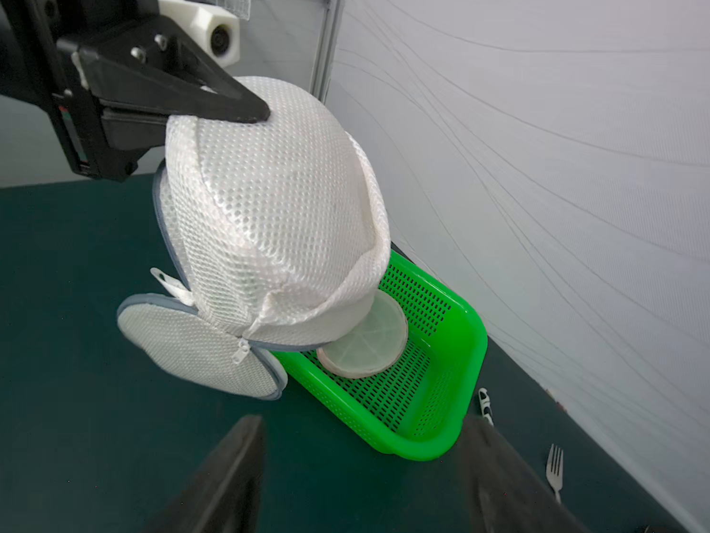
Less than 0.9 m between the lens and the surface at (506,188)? Yes.
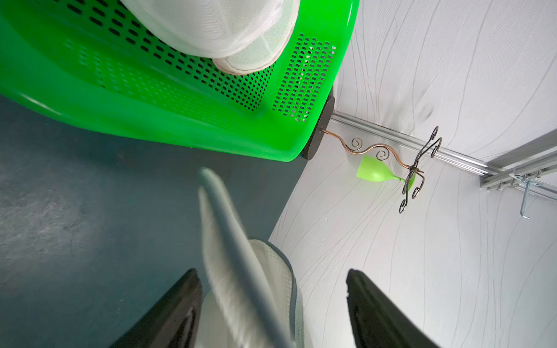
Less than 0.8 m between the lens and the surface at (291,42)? Yes.
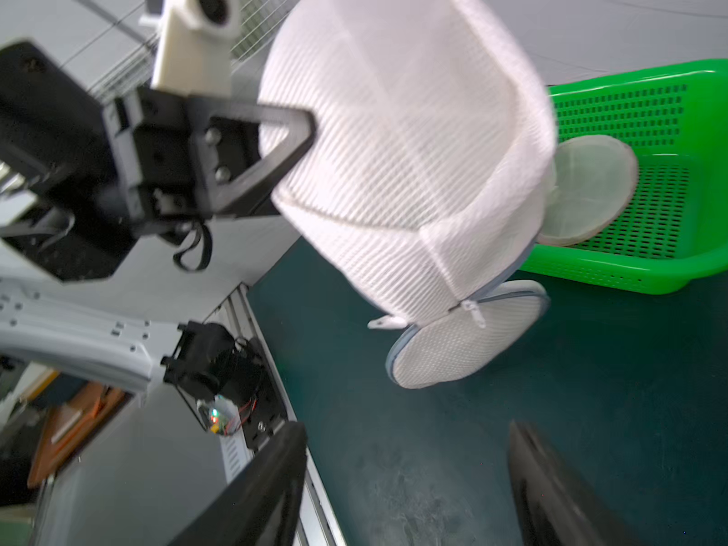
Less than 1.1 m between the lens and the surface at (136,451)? Yes.
